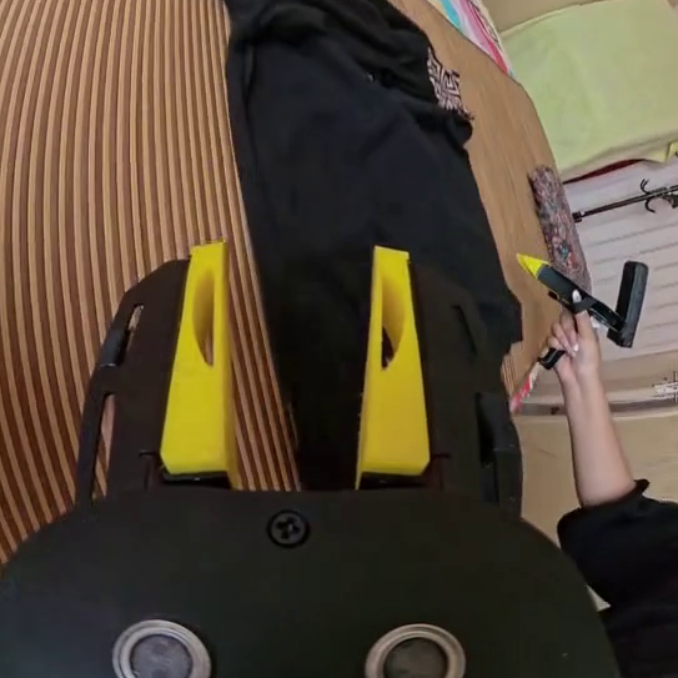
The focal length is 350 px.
Input: Tell me the depth offset from the surface at 125,281 to the surface at 588,156. A rough figure will do. Reply in plain English.
Output: About 143 cm.
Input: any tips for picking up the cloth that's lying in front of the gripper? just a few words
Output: pinch an edge and lift gently
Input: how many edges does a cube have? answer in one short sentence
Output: a cube has 12 edges.
Input: Give the depth of the surface at 83,129 relative to the camera. A rough figure will do. Reply in plain English.
Output: The depth is 16 cm.
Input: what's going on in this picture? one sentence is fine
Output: a gripper with yellow fingers is held over a black garment on a brown striped surface, while someone's hand on the right holds another yellow-tipped gripper.
Input: the striped mat at pixel 13,144 further than 5 cm from cam
Write 1 for yes and 0 for no.
Output: 1
Input: How much is the distance from the surface at 546,101 to the striped mat at pixel 13,144? A rough figure will do. Reply in plain English.
Output: My estimate is 248 cm.
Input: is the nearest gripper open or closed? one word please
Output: open
